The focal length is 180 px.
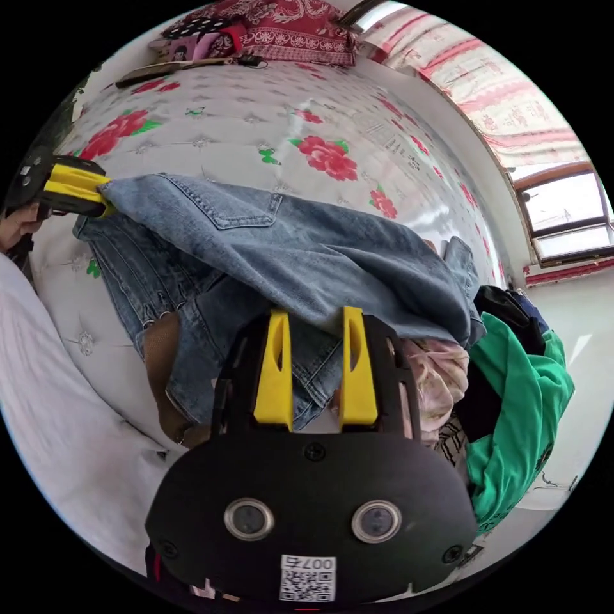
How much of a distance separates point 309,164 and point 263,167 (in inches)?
5.72

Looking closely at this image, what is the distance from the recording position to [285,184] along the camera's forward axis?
1.317ft

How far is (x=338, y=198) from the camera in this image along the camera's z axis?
1.505ft

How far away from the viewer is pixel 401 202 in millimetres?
577

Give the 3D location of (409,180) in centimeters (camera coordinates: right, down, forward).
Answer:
(51.0, -64.4, 64.0)

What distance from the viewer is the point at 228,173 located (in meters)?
0.348

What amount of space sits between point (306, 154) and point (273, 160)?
0.403 ft

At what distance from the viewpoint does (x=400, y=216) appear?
56.0 cm

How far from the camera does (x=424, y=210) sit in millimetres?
645

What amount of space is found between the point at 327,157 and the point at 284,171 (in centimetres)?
19.2

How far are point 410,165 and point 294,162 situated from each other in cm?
74.9

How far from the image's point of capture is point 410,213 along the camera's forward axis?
0.591m

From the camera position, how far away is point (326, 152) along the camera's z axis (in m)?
0.466

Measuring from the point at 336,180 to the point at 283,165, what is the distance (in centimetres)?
17.0

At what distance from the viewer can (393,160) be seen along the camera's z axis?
0.613 metres

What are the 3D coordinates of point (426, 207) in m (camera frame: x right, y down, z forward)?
(0.592, -0.509, 0.660)

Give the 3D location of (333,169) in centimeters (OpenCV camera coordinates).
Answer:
(9.4, -46.4, 46.7)
